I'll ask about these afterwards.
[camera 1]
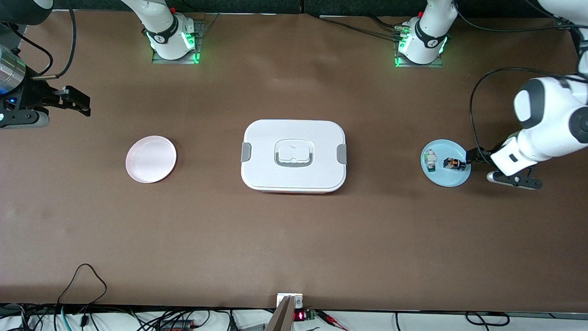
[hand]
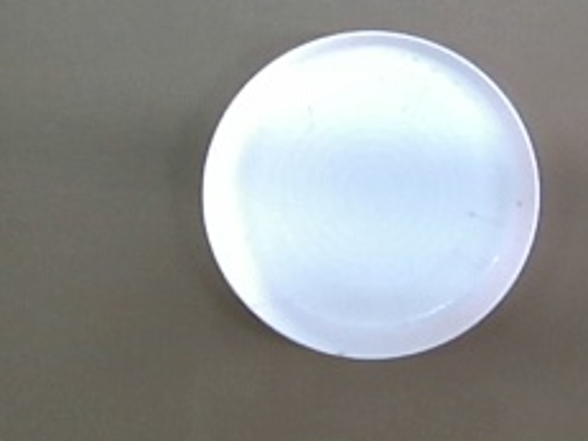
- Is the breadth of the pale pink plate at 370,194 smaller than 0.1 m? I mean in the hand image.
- no
